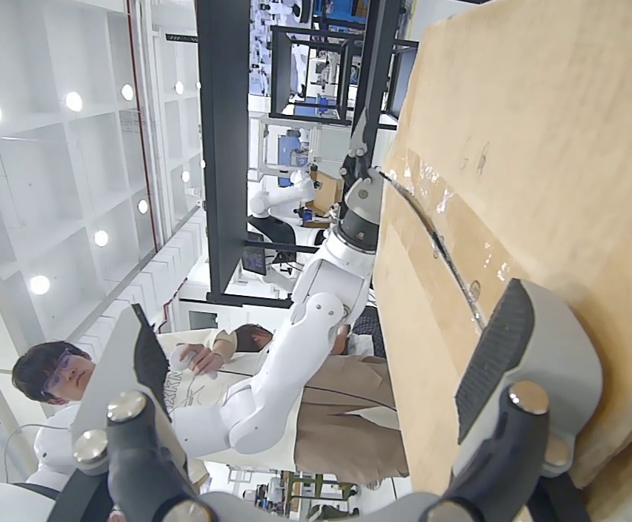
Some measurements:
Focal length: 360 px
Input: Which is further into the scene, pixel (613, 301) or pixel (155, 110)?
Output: pixel (155, 110)
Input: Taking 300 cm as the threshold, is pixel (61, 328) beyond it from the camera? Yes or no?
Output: yes
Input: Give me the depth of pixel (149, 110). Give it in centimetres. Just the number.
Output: 486.3
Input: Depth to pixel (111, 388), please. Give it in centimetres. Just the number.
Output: 8.5
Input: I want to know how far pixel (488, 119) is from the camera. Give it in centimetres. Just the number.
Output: 14.5
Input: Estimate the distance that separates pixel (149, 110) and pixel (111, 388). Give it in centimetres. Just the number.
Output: 563.3
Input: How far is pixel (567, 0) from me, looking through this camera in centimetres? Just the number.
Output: 9.9
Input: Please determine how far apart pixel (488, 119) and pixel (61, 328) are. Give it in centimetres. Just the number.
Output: 534.9
